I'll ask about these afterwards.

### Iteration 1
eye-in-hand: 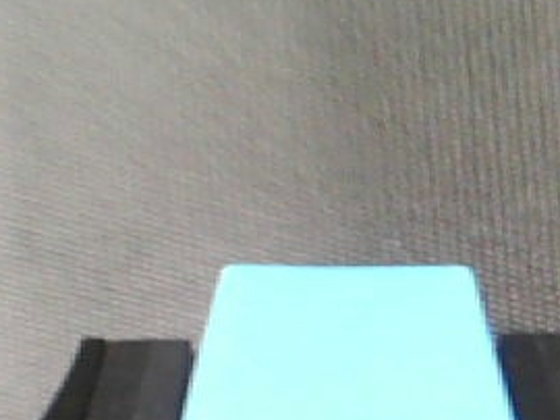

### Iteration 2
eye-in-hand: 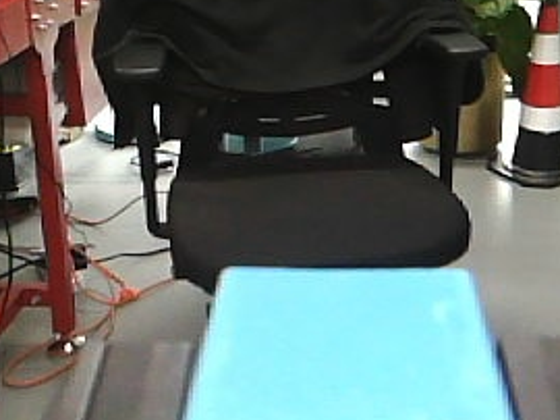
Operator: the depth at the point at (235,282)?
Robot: about 11.0 cm
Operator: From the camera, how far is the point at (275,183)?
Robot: about 184.0 cm
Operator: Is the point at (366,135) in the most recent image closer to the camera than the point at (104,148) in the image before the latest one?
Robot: no
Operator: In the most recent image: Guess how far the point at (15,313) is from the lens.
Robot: about 225.8 cm
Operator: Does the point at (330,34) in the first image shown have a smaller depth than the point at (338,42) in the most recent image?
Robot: yes
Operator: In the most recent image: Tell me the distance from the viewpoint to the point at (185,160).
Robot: about 192.8 cm
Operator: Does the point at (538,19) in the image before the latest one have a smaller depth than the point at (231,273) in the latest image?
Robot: no
